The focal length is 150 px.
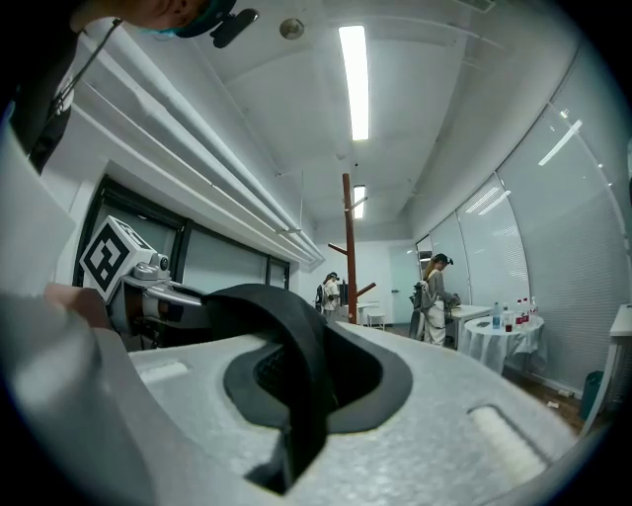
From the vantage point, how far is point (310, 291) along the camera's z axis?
4607mm

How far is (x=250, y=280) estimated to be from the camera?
246.1cm

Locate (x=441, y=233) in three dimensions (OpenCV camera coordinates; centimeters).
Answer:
(268.3, -36.7, 270.8)

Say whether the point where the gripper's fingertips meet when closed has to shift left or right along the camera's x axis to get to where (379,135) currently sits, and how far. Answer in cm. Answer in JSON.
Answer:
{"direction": "right", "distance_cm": 102.1}

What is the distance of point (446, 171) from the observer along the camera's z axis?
7.077ft

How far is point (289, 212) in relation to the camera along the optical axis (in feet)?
10.75

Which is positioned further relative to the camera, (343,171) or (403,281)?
(403,281)

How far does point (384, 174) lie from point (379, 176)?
4.64 inches

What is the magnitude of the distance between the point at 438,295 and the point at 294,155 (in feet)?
10.62

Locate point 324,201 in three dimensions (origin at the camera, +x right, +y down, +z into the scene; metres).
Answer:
(0.139, -1.317, 3.847)

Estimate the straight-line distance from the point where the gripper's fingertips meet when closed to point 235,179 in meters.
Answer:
1.55

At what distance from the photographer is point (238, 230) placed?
1.76 metres

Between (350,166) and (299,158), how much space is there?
40.34 inches

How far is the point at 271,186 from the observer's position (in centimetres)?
252.6

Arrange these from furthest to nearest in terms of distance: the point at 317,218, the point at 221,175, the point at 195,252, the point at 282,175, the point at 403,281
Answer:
the point at 317,218 > the point at 403,281 > the point at 282,175 > the point at 195,252 > the point at 221,175

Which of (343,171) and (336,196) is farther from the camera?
(336,196)

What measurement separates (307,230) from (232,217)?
285.0 cm

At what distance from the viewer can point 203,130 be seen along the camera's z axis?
66.3cm

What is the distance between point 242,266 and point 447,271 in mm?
3947

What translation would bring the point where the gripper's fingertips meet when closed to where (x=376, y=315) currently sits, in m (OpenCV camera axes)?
(1.586, 1.739, 3.640)

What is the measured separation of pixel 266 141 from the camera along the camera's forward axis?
205.8 cm

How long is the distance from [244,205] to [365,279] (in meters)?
3.87

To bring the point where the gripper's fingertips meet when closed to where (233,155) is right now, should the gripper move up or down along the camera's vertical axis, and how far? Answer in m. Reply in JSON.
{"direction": "up", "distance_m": 0.782}

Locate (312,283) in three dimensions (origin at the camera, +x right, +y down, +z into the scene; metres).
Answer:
(-0.211, 1.041, 4.668)

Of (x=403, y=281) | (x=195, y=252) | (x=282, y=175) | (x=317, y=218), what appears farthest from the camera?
(x=317, y=218)

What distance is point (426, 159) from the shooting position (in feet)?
7.74

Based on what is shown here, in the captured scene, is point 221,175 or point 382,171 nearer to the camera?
point 221,175
